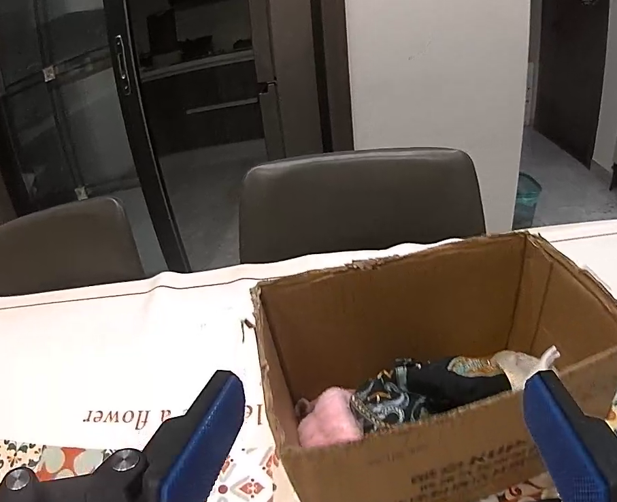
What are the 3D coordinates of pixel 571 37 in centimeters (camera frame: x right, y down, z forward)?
(183.8, -160.6, 231.9)

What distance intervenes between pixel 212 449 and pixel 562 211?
92.02 inches

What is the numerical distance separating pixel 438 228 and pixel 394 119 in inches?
30.45

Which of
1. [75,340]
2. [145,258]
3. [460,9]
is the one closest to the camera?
[75,340]

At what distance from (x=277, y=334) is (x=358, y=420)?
0.094 meters

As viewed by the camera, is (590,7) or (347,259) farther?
(590,7)

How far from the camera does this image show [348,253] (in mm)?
585

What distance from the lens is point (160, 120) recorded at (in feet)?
10.512

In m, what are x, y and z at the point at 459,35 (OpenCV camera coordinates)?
(0.437, -0.674, 1.106)

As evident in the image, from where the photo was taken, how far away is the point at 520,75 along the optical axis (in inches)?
45.62

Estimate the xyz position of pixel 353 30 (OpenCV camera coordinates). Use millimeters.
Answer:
(110, -656, 1123)

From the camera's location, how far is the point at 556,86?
2666 millimetres

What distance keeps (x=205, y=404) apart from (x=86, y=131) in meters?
1.641

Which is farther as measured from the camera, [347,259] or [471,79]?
[471,79]

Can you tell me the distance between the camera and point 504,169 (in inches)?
53.10

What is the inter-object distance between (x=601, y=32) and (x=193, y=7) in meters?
3.091

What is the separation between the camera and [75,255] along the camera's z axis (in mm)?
631

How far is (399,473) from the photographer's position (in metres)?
0.206

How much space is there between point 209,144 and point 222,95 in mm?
420

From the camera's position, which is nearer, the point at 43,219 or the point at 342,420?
the point at 342,420

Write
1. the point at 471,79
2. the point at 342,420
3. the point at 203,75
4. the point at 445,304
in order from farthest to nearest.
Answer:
the point at 203,75 > the point at 471,79 > the point at 445,304 > the point at 342,420

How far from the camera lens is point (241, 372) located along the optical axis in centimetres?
43.3

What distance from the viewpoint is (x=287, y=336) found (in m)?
0.328
